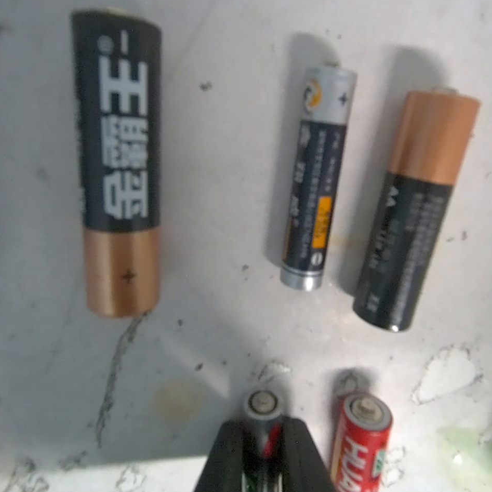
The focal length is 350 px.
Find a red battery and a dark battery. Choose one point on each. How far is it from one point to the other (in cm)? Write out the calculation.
Red battery: pixel (363, 454), depth ≈ 9.1 cm
Dark battery: pixel (262, 406), depth ≈ 8.8 cm
Offset in the image plane ≈ 2.9 cm
Depth offset = 9.1 - 8.8 = 0.3 cm
Total distance = sqrt(offset in the image plane^2 + depth offset^2) = sqrt(2.9^2 + 0.3^2) = 2.9 cm
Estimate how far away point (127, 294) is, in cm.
6.6
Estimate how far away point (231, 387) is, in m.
0.09
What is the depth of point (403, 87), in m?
0.07
